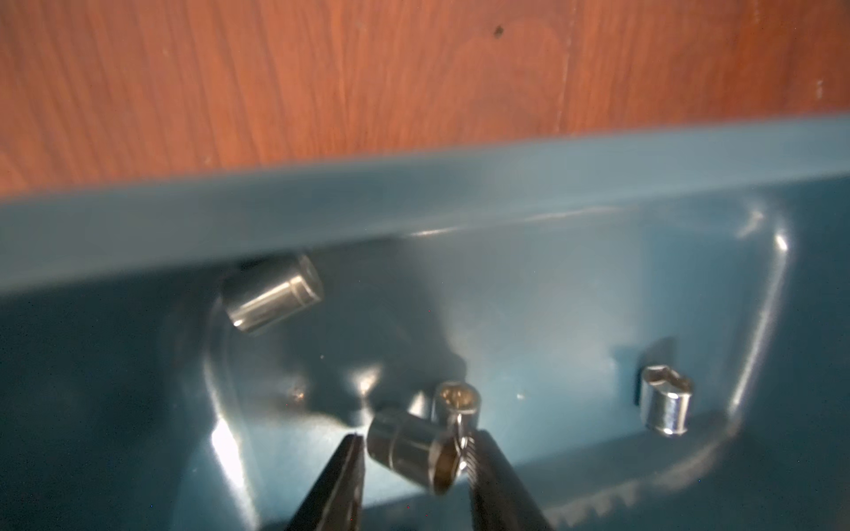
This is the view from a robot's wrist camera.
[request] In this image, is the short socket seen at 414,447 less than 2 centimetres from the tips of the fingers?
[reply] yes
